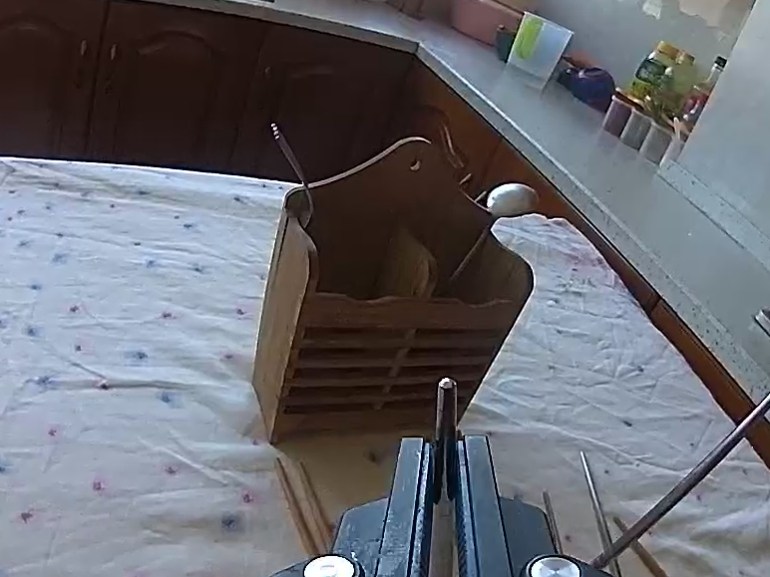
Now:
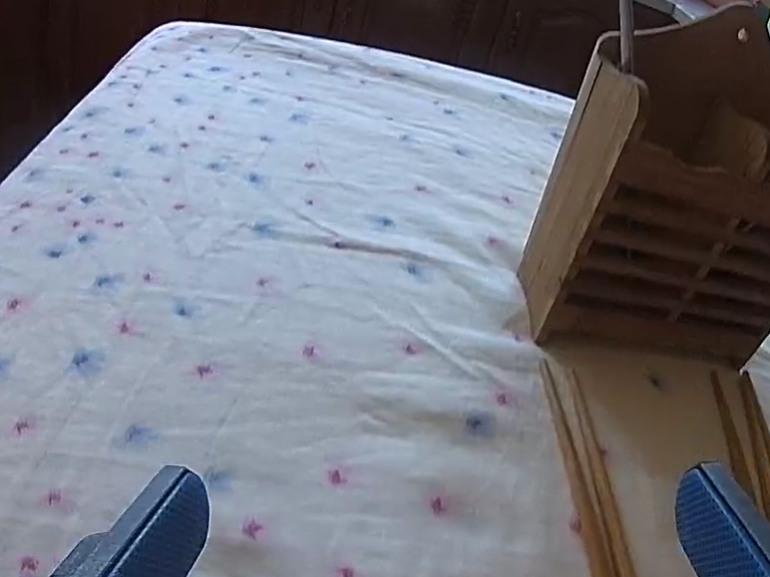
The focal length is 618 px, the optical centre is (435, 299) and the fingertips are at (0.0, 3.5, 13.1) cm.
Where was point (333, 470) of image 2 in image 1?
out of view
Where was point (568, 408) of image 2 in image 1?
[299, 495]
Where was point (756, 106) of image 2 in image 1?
[435, 217]
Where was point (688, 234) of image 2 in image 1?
[374, 349]
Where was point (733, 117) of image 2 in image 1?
[407, 240]
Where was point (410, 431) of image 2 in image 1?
[182, 537]
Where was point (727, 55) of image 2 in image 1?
[403, 185]
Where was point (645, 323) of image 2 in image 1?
[357, 414]
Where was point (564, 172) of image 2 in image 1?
[269, 308]
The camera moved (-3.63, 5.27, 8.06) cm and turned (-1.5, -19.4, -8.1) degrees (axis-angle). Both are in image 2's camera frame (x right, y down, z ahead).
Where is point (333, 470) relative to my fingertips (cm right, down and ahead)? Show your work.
Same point in image 1: out of view, so can't triangulate
Depth by eye ≈ 22.2 cm
Right of the camera ≈ -3.8 cm
Down from the camera ≈ 6.4 cm
Offset = (right, down, depth) - fingertips = (-3.8, 6.4, 22.2) - (0.0, 3.5, 13.1) = (-3.8, 2.9, 9.1) cm
Is that point where the fingertips would close? no
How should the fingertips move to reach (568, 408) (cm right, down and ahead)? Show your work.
Same point in image 1: (299, 495)
Lens distortion: too large to triangulate
Depth by eye ≈ 27.7 cm
Right of the camera ≈ 6.1 cm
Down from the camera ≈ 5.0 cm
Offset = (right, down, depth) - fingertips = (6.1, 5.0, 27.7) - (0.0, 3.5, 13.1) = (6.1, 1.5, 14.6) cm
Is that point where the fingertips would close? no
